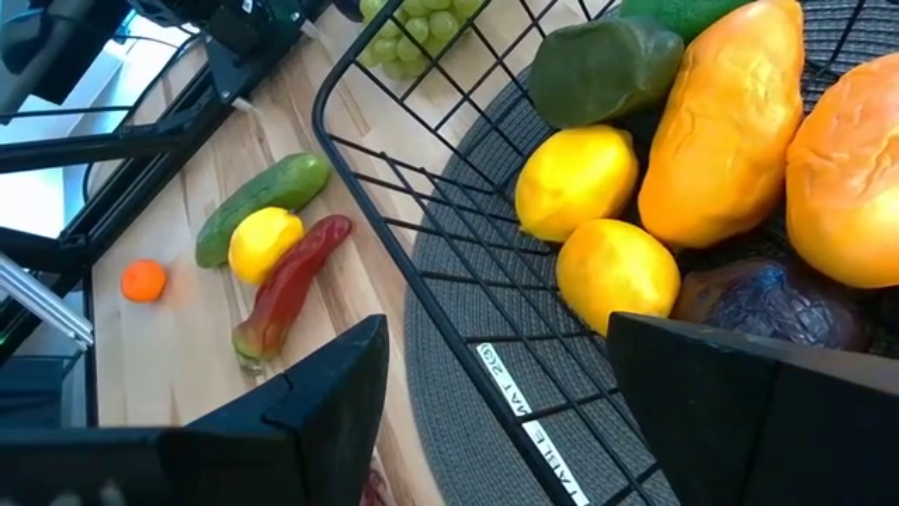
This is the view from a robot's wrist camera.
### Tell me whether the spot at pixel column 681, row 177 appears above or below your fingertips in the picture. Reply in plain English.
In the picture, the spot at pixel column 681, row 177 is above the fingertips.

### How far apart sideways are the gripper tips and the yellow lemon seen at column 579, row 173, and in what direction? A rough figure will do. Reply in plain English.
Looks like 2 inches right.

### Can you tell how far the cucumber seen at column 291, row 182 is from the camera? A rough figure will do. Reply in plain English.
I'd estimate 14 inches.

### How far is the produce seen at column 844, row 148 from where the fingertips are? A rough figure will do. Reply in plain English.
Distance is 5 inches.

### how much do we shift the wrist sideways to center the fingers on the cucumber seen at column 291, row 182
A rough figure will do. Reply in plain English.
Close to 6 inches left.

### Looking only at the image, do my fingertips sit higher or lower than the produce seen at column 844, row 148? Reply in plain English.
In the image, the fingertips appear lower than the produce seen at column 844, row 148.

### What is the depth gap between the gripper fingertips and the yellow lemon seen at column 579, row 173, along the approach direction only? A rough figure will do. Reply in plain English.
Approximately 5 inches.

